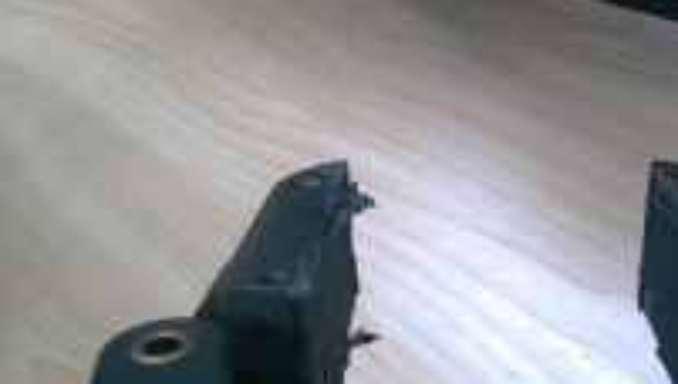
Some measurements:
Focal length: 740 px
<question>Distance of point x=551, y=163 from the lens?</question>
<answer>23.0cm</answer>
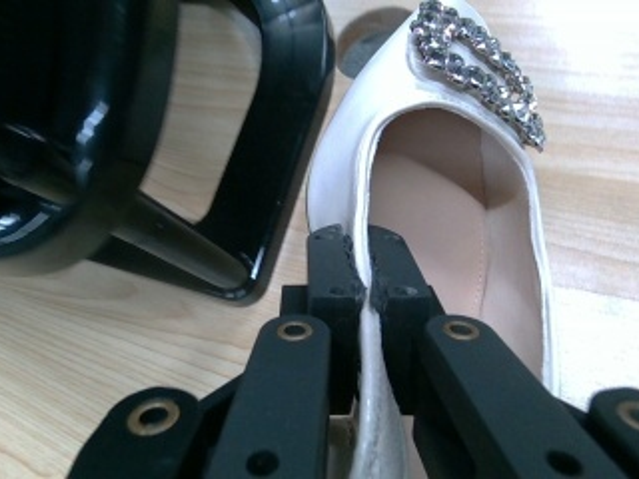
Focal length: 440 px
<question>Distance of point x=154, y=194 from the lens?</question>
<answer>24.2cm</answer>
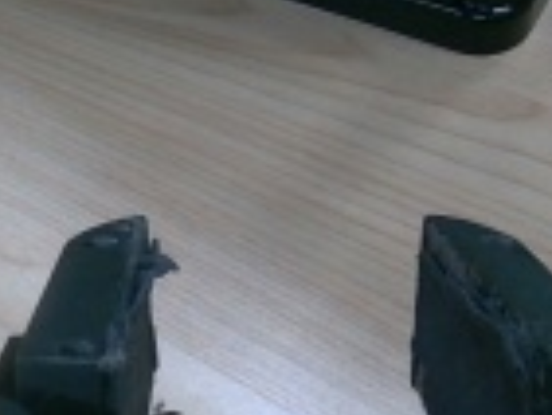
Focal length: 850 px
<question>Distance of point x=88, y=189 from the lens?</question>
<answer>21.5cm</answer>
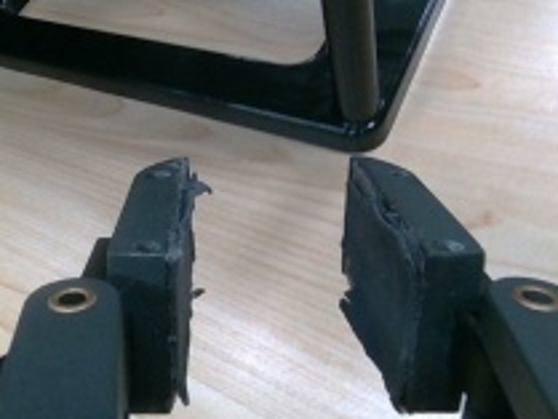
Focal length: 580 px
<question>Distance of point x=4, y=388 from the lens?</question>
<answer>5.5cm</answer>
